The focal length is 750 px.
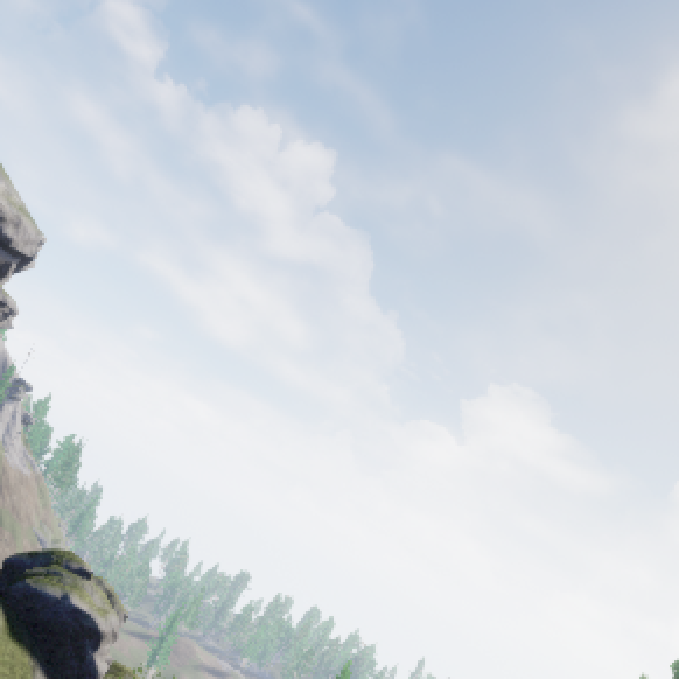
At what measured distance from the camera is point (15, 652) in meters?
28.2

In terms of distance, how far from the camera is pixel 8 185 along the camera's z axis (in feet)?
250

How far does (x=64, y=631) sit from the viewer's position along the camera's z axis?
3078cm

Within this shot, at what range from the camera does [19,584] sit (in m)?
30.0

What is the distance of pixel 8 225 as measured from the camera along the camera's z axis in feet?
242

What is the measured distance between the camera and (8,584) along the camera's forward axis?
30.3 m
